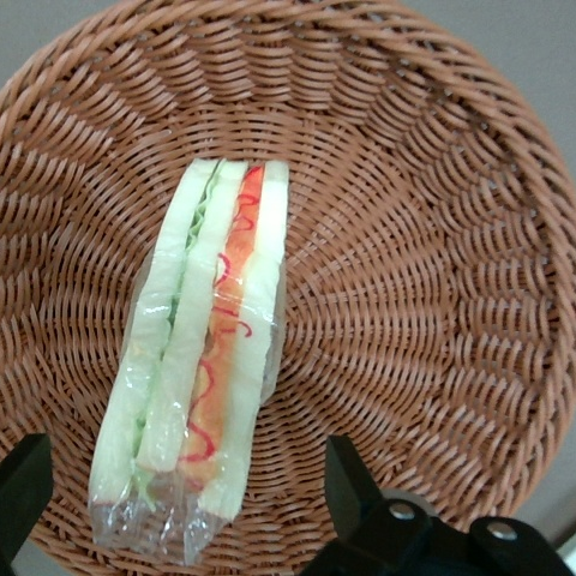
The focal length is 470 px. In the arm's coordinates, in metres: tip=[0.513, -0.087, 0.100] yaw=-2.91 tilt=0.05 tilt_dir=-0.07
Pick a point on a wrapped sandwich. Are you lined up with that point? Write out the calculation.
Wrapped sandwich: pixel (201, 361)
Going straight down, the gripper lands at: (191, 443)
Offset right in the picture ≈ 0.004 m
Offset up in the picture ≈ 0.031 m
Picture right, in the arm's axes = (cos(yaw), sin(yaw)) = (cos(-2.91), sin(-2.91)) = (-0.973, -0.230)
Picture up, in the arm's axes = (-sin(yaw), cos(yaw)) = (0.230, -0.973)
Move = offset right × picture right + offset up × picture up = 0.004 × (-0.973, -0.230) + 0.031 × (0.230, -0.973) = (0.003, -0.031) m
Goal = tip + move = (0.513, -0.087) + (0.003, -0.031) = (0.516, -0.118) m
Distance to move = √(0.003² + (-0.031)²) = 0.031 m
Lined up (within 0.02 m)? 0.031 ≥ 0.02, so no
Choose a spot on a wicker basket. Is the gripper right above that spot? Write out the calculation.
Wicker basket: pixel (439, 240)
Going straight down, the gripper lands at: (191, 443)
Offset right in the picture ≈ 0.118 m
Offset up in the picture ≈ 0.067 m
Picture right, in the arm's axes = (cos(yaw), sin(yaw)) = (cos(-2.91), sin(-2.91)) = (-0.973, -0.230)
Picture up, in the arm's axes = (-sin(yaw), cos(yaw)) = (0.230, -0.973)
Move = offset right × picture right + offset up × picture up = 0.118 × (-0.973, -0.230) + 0.067 × (0.230, -0.973) = (-0.099, -0.092) m
Goal = tip + move = (0.513, -0.087) + (-0.099, -0.092) = (0.414, -0.179) m
Distance to move = √((-0.099)² + (-0.092)²) = 0.135 m
Lined up (within 0.02 m)? 0.135 ≥ 0.02, so no
